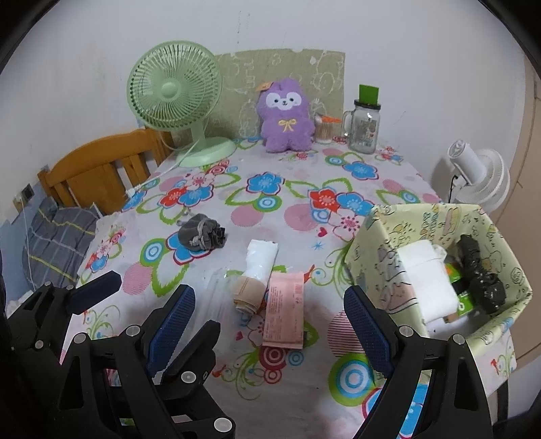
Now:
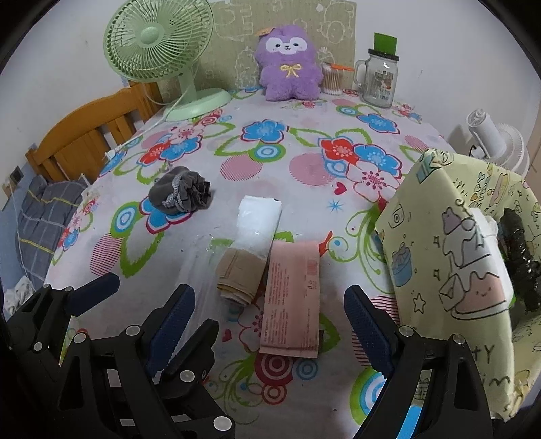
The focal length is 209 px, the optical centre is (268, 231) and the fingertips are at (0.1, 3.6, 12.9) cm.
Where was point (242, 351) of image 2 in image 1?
[250, 346]
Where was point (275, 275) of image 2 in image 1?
[273, 294]
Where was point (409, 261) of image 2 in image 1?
[364, 282]
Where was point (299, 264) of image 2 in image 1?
[289, 287]
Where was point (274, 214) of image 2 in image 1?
[272, 253]
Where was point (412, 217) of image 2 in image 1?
[364, 252]
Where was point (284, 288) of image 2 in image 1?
[279, 302]
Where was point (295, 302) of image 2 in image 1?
[286, 312]
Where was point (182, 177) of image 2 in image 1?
[204, 223]
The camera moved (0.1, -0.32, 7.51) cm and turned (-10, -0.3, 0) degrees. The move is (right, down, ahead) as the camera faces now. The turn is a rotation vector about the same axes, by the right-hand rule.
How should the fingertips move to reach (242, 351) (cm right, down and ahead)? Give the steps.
Same point in image 1: (250, 346)
Lens distortion: large, but it mostly cancels out here
Corrected for the turn = (250, 346) rotated by (10, 0.3, 0) degrees = (252, 302)
Parallax in y = 302 − 351 = -49 px
Pixels from centre = 302 − 231 = 71 px
Depth = (focal length × move down − pixels from centre × move ahead) / parallax = (209 × (-0.32) − 71 × 7.51) / (-49) = (-66.88 − 533.21) / (-49) = -600.09 / (-49) = 12.2 cm
Right of the camera ≈ -1.8 cm
Down from the camera ≈ 8.0 cm
Offset = (right, down, depth) − fingertips = (-1.8, 8.0, 12.2) − (0.1, 3.6, 12.9) = (-1.9, 4.4, -0.7) cm
Between the fingers? no
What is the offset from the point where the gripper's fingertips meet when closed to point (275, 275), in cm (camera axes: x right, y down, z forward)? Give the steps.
Same point in image 1: (273, 294)
Lens distortion: too large to triangulate
Depth ≈ 15.3 cm
Right of the camera = (x − centre x) × depth / focal length = (275 − 268) × 15.3 / 209 = 0.5 cm
Down from the camera = (y − centre y) × depth / focal length = (275 − 231) × 15.3 / 209 = 3.2 cm
Offset = (right, down, depth) − fingertips = (0.5, 3.2, 15.3) − (0.1, 3.6, 12.9) = (0.4, -0.4, 2.4) cm
Between the fingers? no
